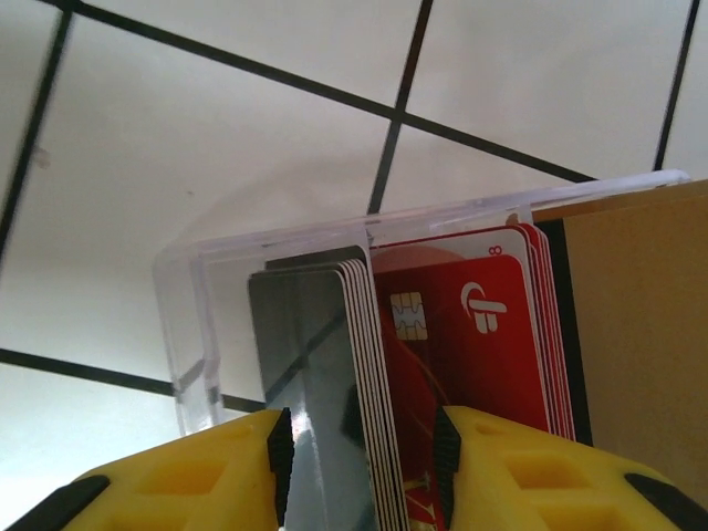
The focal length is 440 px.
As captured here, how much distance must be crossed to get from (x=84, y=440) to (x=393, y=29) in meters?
0.156

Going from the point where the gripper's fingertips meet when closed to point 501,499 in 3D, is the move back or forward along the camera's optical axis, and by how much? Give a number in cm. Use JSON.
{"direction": "back", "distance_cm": 3.5}

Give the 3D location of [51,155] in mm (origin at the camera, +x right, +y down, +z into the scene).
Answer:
(-85, -32, 122)

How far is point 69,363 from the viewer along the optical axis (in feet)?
0.404

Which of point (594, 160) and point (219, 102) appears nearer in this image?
point (219, 102)

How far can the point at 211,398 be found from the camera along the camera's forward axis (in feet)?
0.429

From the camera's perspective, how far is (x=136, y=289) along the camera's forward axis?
126mm

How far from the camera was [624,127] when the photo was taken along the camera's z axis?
0.516 ft

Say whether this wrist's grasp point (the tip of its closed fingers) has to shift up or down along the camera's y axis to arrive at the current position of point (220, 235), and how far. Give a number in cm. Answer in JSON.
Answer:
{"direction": "up", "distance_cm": 4.5}

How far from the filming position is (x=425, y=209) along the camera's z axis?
0.469ft

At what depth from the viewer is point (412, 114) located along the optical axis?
0.465ft

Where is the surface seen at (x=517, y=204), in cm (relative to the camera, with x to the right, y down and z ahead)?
(5.6, -2.3, 14.9)

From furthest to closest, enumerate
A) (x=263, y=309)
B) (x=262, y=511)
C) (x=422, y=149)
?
(x=422, y=149), (x=263, y=309), (x=262, y=511)

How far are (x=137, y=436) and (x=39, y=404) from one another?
28 mm

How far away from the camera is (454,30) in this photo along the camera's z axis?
0.473 ft

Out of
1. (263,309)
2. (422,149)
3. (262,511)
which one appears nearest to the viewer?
(262,511)

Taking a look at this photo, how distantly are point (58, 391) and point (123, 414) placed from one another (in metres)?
0.019

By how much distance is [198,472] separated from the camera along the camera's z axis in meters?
0.072

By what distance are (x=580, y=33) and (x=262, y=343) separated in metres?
0.152

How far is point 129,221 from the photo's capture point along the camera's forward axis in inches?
4.95

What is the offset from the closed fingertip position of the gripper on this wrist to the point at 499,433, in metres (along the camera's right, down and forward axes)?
(0.023, -0.006, -0.017)

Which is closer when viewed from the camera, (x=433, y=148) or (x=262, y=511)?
(x=262, y=511)

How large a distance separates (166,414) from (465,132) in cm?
12.9

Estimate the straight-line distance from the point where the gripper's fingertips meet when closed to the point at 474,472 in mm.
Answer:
30

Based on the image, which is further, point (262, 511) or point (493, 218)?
point (493, 218)

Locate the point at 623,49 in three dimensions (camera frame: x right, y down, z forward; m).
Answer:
(0.098, -0.080, 0.157)

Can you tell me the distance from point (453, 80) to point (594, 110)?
5.5 centimetres
